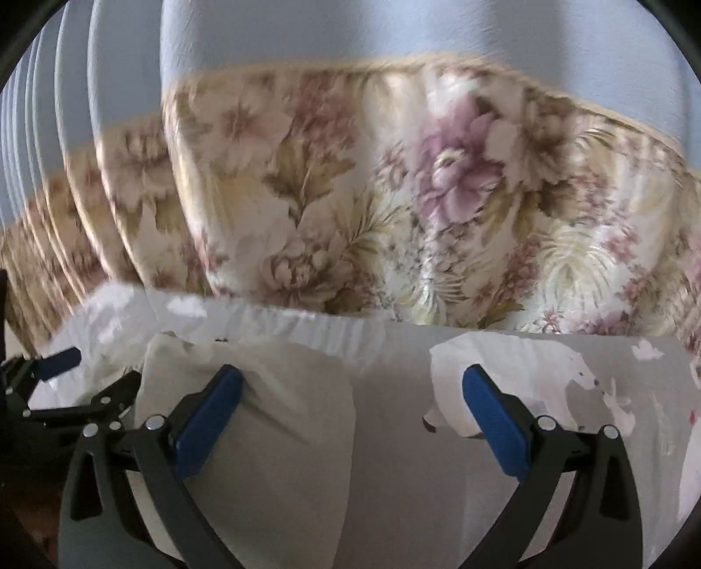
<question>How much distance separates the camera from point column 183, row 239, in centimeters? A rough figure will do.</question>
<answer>Maybe 37 cm.</answer>
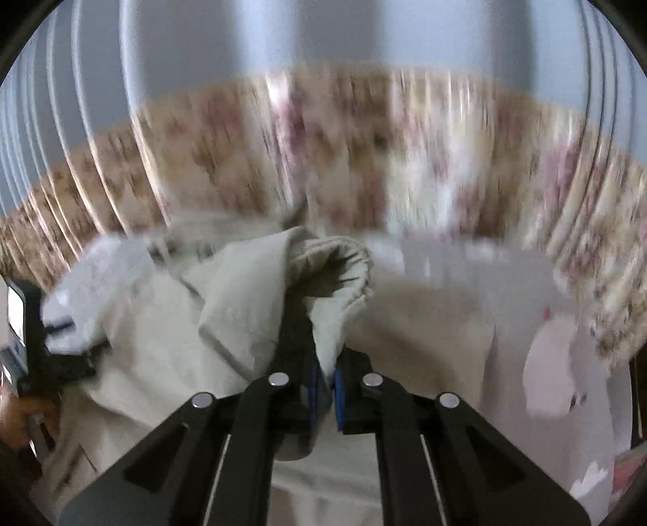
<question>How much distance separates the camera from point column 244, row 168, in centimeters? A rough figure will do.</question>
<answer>Maybe 44 cm.</answer>
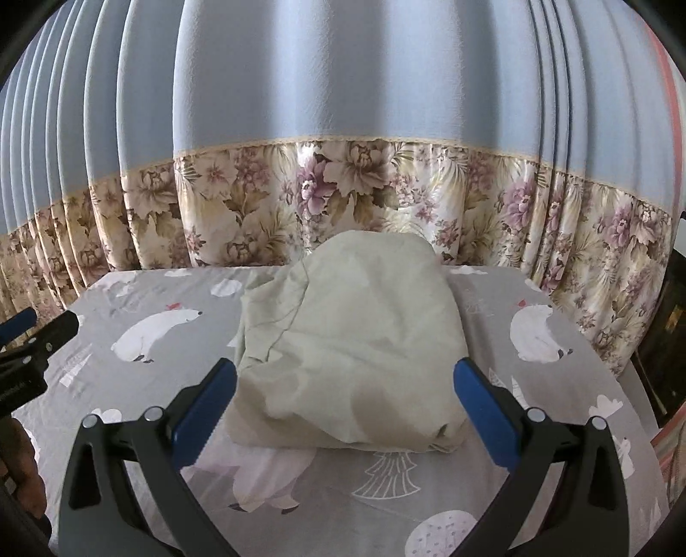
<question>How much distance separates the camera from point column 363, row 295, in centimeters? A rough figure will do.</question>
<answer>Maybe 26 cm.</answer>
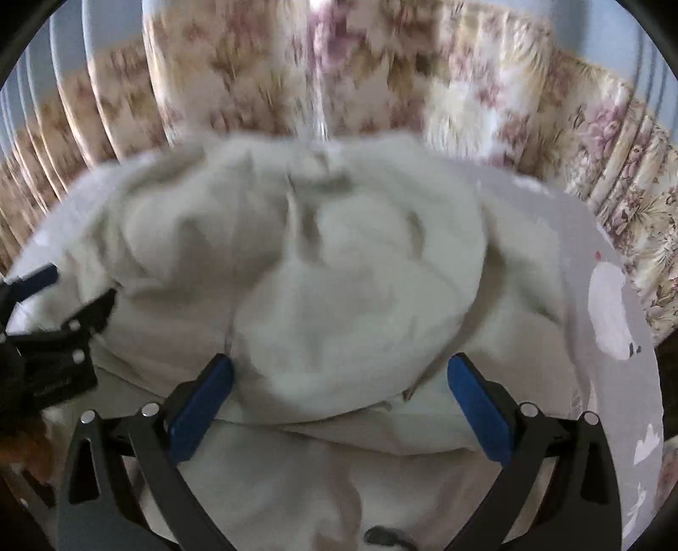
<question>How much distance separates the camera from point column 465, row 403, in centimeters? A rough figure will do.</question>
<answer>Maybe 8 cm.</answer>
